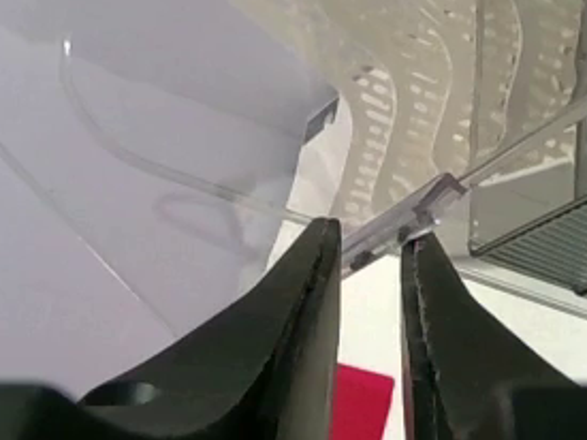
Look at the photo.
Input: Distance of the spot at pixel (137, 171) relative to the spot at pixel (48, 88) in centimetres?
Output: Roughly 15.3cm
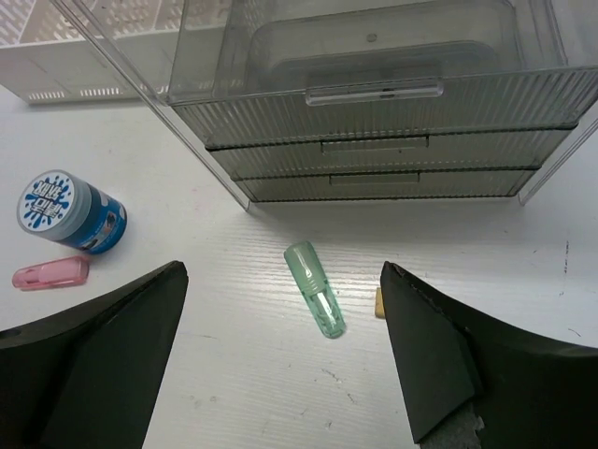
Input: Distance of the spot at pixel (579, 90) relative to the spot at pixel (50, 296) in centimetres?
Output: Roughly 47.0cm
